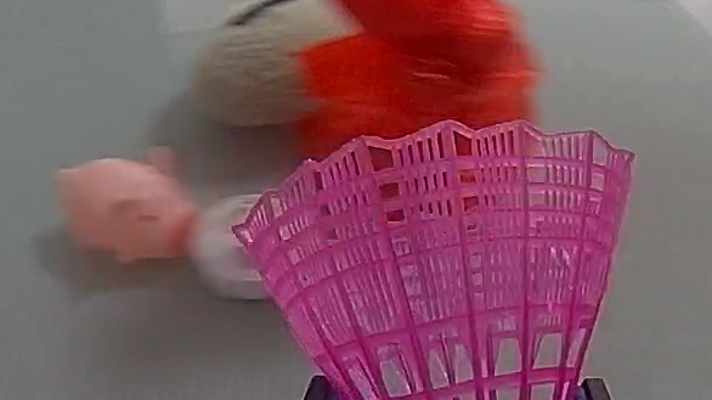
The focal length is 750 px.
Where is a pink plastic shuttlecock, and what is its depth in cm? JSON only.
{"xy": [440, 266], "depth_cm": 10.1}
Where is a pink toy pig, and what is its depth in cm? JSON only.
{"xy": [123, 206], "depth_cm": 23.0}
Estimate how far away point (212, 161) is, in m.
0.290
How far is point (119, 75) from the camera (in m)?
0.330
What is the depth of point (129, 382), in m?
0.212
